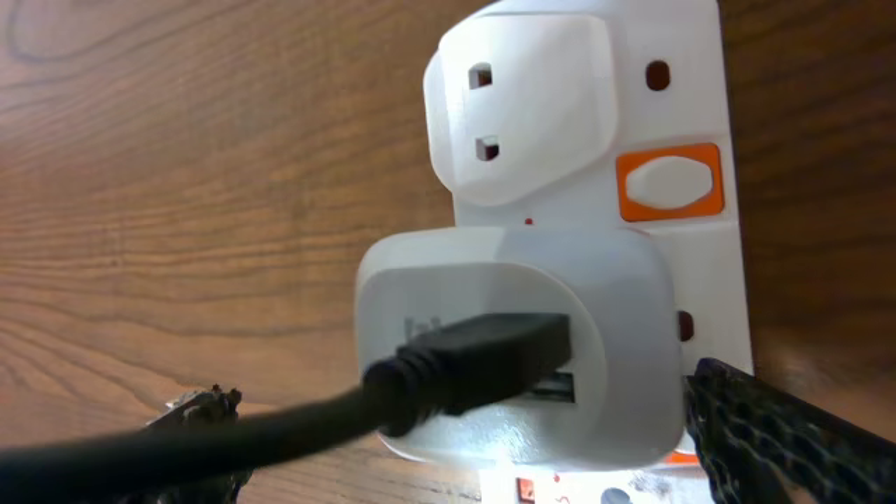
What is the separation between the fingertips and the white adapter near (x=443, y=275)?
1.2 in.
